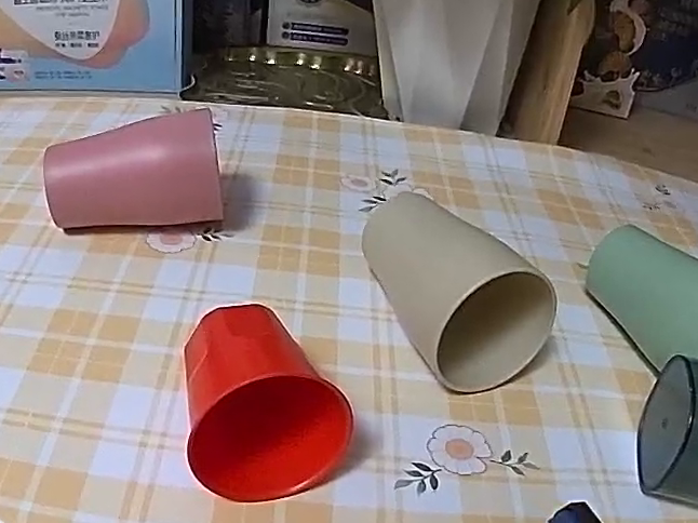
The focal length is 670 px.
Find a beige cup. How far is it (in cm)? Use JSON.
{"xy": [459, 272], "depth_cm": 29.7}
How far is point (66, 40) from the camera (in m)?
0.625
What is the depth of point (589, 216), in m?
0.482
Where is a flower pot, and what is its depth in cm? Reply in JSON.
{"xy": [453, 38], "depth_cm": 52.4}
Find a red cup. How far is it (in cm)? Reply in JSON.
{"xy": [273, 429], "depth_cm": 28.8}
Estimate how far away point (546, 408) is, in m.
0.320
